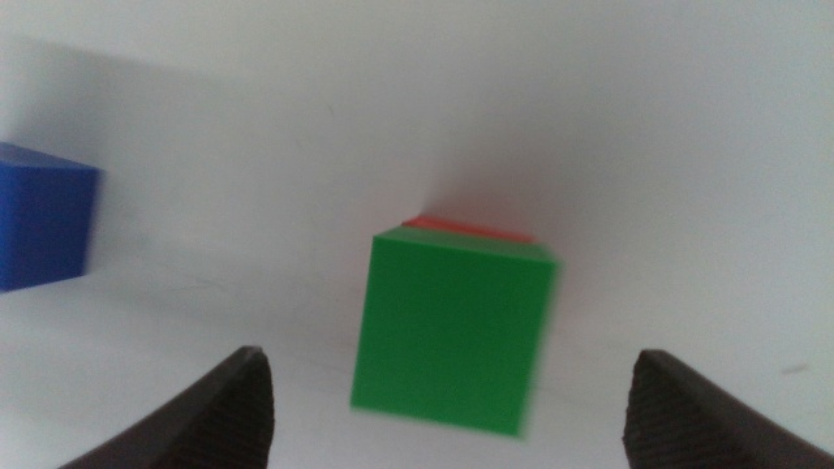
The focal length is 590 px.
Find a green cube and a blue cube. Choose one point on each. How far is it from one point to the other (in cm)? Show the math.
Green cube: at (459, 285), depth ≈ 17.4 cm
Blue cube: at (47, 184), depth ≈ 25.4 cm
Gap across the image ≈ 17.5 cm
Depth gap = 25.4 - 17.4 = 8.0 cm
Distance = sqrt(gap across the image^2 + depth gap^2) = sqrt(17.5^2 + 8.0^2) = 19.2 cm
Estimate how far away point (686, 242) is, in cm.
25.6
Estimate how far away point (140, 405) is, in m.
0.29
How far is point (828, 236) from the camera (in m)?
0.25
